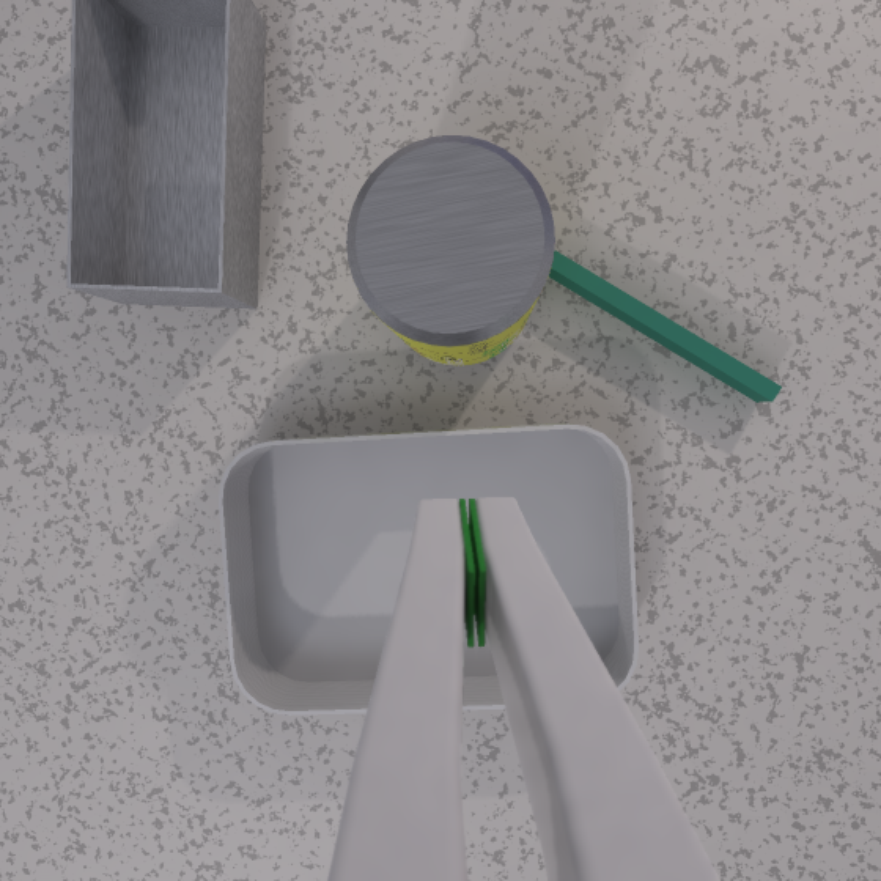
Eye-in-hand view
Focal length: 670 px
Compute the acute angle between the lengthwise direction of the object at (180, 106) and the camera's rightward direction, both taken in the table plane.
around 87 degrees
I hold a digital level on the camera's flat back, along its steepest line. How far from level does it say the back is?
around 4 degrees
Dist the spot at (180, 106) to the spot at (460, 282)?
around 8 in
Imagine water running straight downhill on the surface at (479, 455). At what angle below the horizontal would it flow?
around 0 degrees
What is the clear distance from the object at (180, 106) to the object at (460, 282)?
around 3 in
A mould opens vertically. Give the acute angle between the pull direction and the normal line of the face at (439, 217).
around 0 degrees
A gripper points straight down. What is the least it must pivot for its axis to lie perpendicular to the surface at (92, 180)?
around 90 degrees
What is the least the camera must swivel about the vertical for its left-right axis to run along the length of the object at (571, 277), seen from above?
around 31 degrees
